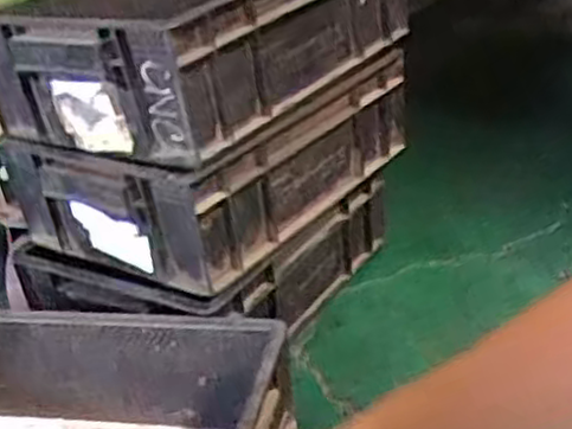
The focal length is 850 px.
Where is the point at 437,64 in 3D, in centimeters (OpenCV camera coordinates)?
(27.0, -26.5, 152.5)

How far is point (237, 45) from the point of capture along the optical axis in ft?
2.258

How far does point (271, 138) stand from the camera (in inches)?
29.11

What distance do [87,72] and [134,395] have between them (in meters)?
0.278

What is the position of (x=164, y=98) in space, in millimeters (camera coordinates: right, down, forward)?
(-92, -87, 658)

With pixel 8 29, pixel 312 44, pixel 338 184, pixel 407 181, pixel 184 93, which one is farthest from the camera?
pixel 407 181

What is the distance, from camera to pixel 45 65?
27.68 inches

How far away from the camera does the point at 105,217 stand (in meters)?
0.750

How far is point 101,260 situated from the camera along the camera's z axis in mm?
793

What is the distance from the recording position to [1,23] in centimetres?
70.6

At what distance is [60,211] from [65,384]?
155mm

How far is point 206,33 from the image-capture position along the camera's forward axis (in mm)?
651

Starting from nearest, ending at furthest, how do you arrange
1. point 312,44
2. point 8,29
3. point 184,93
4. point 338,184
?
1. point 184,93
2. point 8,29
3. point 312,44
4. point 338,184

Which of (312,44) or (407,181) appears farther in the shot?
(407,181)

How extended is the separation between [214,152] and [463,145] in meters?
0.673

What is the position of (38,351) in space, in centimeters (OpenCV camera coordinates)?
(-21.8, 12.1, 75.0)

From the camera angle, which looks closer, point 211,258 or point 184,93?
point 184,93

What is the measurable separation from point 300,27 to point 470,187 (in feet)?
1.844

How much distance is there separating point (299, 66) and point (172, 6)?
0.856ft

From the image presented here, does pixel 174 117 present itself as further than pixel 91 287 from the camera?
No

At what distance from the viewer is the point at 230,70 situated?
69.1cm

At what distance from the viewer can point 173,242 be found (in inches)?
28.04

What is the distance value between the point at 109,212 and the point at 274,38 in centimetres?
20.4
